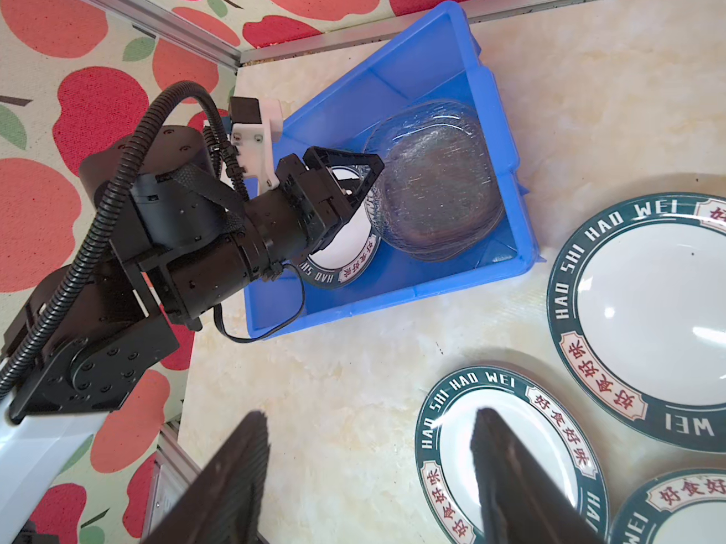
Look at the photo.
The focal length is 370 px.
The gripper should line up with the lettered plate at pixel 700,517. Does that mean moving down or up in the image?
Down.

Please say whether the lettered plate at pixel 700,517 appears left or right of the blue plastic bin at pixel 427,66 in the photo.
Right.

Does sliding the lettered plate at pixel 700,517 across to the blue plastic bin at pixel 427,66 bring it closer to the camera or take it farther from the camera?
Farther.

To be placed on the blue plastic bin at pixel 427,66, does the lettered plate at pixel 700,517 have to go down or up in the frame?
Up.

